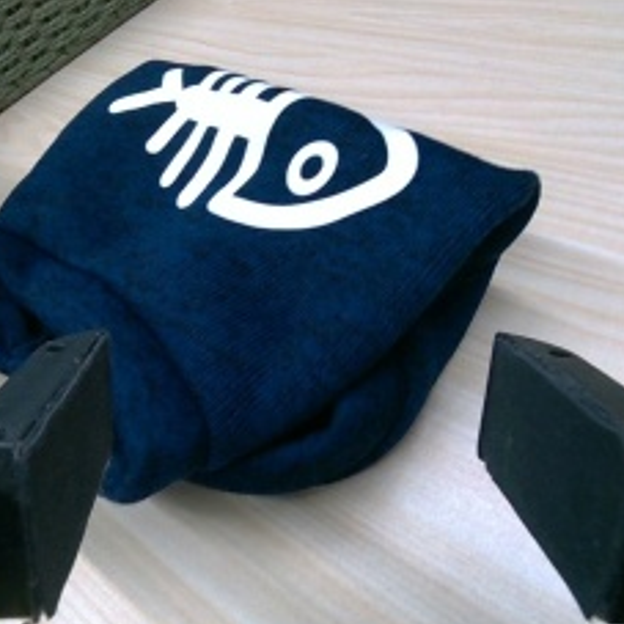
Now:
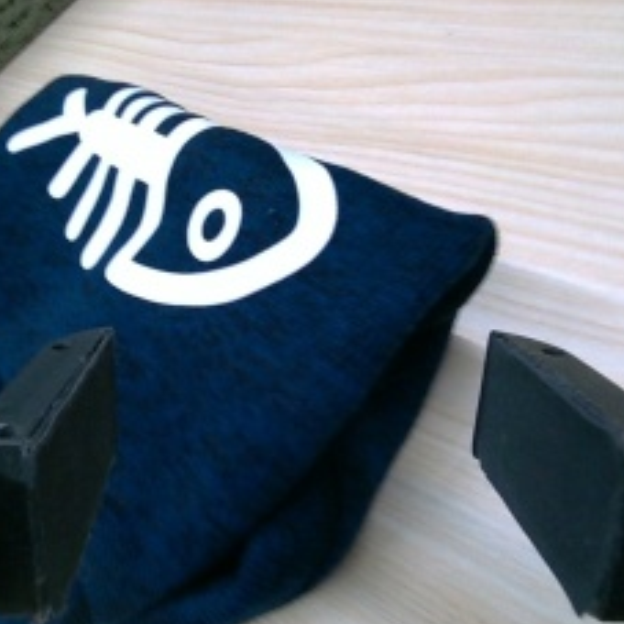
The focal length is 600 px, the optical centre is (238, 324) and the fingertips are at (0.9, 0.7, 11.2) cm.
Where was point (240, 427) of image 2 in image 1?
[337, 312]
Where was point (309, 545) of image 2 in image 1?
[384, 412]
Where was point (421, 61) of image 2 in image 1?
[459, 82]
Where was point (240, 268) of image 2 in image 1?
[336, 198]
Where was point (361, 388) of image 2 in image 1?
[439, 282]
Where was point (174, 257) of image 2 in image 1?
[274, 192]
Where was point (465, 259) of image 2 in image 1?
[522, 196]
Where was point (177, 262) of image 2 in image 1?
[276, 196]
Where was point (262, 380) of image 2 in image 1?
[357, 277]
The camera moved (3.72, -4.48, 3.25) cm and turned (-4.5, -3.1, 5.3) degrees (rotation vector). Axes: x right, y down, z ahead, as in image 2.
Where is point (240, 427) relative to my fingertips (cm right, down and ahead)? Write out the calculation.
Same point in image 1: (337, 312)
Lens distortion: small
Corrected for the turn = (337, 312) rotated by (4.5, 3.1, -5.3) degrees = (368, 254)
Disparity in y = 254 - 427 = -173 px
Pixels from centre = 254 - 324 = -70 px
Depth = (focal length * move down - pixels from centre * move ahead) / disparity = (600 * (-4.48) - (-70) * 3.25) / (-173) = (-2688 - (-227.5)) / (-173) = -2460.5 / (-173) = 14.2 cm
Right of the camera = (x - centre x) * depth / focal length = (240 - 238) * 14.2 / 600 = 0.0 cm
Down from the camera = (y - centre y) * depth / focal length = (427 - 324) * 14.2 / 600 = 2.4 cm
Offset = (right, down, depth) - fingertips = (0.0, 2.4, 14.2) - (0.9, 0.7, 11.2) = (-0.9, 1.7, 3.0) cm
Between the fingers? no
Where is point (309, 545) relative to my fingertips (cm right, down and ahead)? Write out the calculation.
Same point in image 1: (384, 412)
Lens distortion: small
Corrected for the turn = (384, 412) rotated by (4.5, 3.1, -5.3) degrees = (423, 350)
Disparity in y = 350 - 545 = -195 px
Pixels from centre = 350 - 324 = 26 px
Depth = (focal length * move down - pixels from centre * move ahead) / disparity = (600 * (-4.48) - 26 * 3.25) / (-195) = (-2688 - 84.5) / (-195) = -2772.5 / (-195) = 14.2 cm
Right of the camera = (x - centre x) * depth / focal length = (309 - 238) * 14.2 / 600 = 1.7 cm
Down from the camera = (y - centre y) * depth / focal length = (545 - 324) * 14.2 / 600 = 5.2 cm
Offset = (right, down, depth) - fingertips = (1.7, 5.2, 14.2) - (0.9, 0.7, 11.2) = (0.8, 4.5, 3.0) cm
Between the fingers? no
